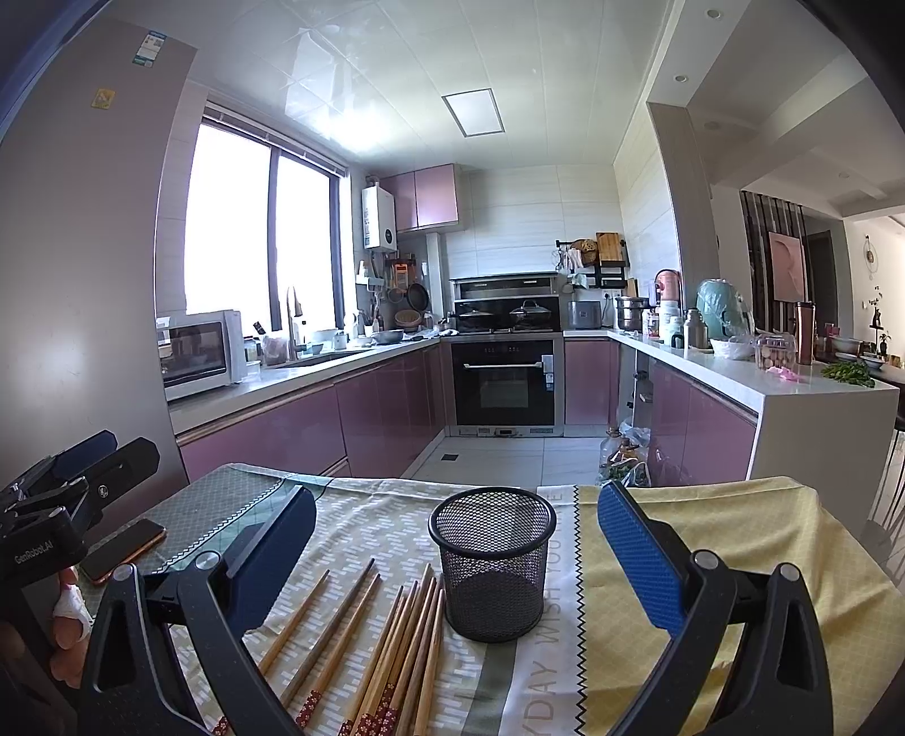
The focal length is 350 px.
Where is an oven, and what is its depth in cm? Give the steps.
Pixel: (507, 379)
Edges: (453, 384), (563, 384)
Size in pixels = 563 - 453 = 110 px
Real size ≈ 80.6 cm
Distance = focal length · real size / size in pixels = 350 · 80.6 / 110 = 256.5 cm
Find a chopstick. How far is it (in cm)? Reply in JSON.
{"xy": [331, 665], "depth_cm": 18.4}
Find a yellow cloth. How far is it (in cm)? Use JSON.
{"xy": [727, 525], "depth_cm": 27.7}
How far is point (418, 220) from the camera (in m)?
2.644
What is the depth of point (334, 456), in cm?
126.7
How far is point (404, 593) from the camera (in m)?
0.272
